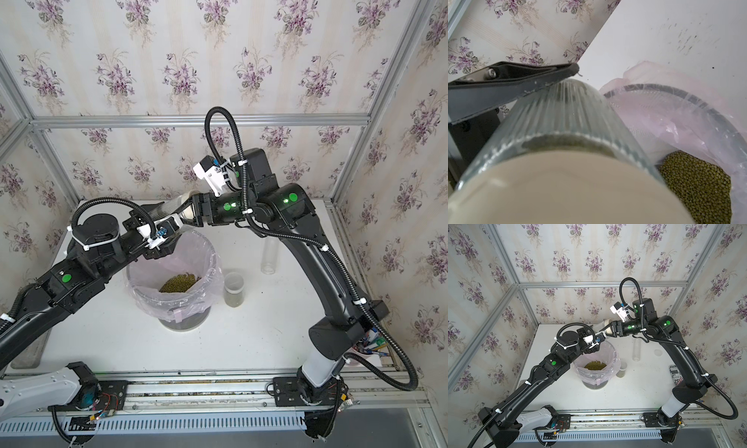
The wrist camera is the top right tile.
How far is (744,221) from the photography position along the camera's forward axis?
0.192 metres

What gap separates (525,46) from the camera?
663 millimetres

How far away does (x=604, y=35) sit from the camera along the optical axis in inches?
27.97

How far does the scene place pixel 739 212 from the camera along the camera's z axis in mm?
206

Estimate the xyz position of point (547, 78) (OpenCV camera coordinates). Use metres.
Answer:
(-0.030, -0.019, 0.128)

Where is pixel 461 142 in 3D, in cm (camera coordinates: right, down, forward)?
(-8.4, 1.8, 12.6)

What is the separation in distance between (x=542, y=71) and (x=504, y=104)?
0.036 m

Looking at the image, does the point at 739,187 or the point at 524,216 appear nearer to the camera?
the point at 524,216

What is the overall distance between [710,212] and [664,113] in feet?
0.715

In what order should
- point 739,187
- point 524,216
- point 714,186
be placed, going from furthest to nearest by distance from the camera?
point 714,186 → point 739,187 → point 524,216

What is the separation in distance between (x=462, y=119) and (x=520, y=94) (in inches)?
1.50

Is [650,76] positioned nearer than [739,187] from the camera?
No

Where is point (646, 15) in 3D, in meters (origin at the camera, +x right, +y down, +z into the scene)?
(0.136, -0.258, 0.641)

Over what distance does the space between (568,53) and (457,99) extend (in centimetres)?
69.0

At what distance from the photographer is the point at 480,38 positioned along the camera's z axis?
56.7 centimetres

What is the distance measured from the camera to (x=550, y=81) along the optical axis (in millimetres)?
129

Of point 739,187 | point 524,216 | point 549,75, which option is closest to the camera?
point 524,216

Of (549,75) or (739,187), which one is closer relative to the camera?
(549,75)

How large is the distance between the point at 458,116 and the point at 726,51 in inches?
20.78

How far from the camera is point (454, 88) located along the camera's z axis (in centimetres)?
11.4

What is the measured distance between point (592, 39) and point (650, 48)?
0.273 meters

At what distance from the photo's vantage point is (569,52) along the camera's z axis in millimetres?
779

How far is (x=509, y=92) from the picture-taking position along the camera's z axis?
0.399ft
